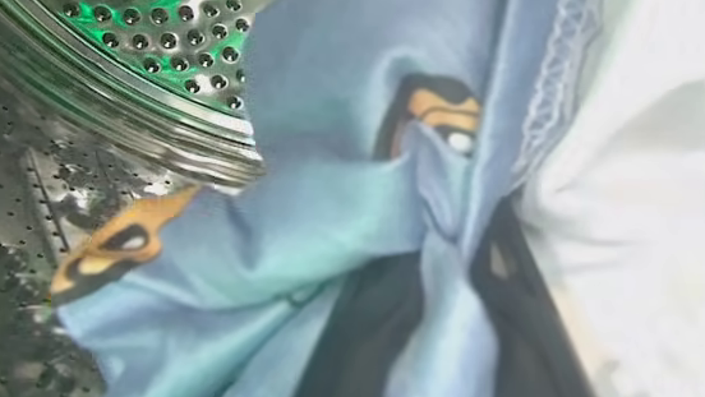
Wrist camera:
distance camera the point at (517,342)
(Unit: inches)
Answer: Approximately 2.8 inches
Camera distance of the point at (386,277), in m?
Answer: Approximately 0.081 meters
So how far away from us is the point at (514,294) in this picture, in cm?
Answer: Approximately 7.4 centimeters
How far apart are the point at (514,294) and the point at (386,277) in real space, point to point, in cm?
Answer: Approximately 1.6 centimeters
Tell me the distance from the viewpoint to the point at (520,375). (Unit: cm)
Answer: Approximately 6.7 centimeters
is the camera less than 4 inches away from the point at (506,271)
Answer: Yes
